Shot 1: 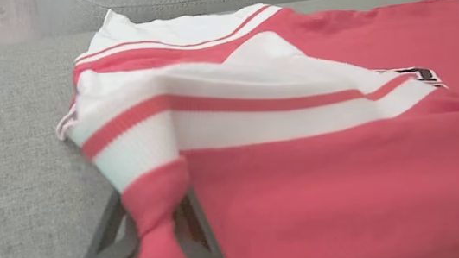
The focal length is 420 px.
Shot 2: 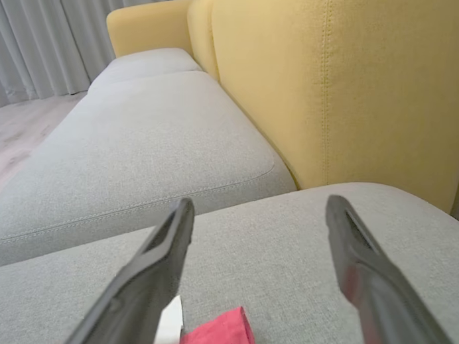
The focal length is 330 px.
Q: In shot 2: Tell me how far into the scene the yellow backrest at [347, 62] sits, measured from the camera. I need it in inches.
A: 17.7 inches.
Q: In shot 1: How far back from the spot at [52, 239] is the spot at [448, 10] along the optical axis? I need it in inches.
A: 8.7 inches.
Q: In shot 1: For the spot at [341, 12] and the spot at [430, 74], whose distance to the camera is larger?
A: The spot at [341, 12].
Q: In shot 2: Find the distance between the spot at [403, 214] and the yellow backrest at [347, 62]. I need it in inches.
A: 8.9 inches.
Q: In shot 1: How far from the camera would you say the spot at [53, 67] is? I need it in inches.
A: 10.6 inches.
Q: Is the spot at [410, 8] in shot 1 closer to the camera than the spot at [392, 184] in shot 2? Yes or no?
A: Yes.
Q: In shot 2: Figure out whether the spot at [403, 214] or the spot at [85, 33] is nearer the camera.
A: The spot at [403, 214].
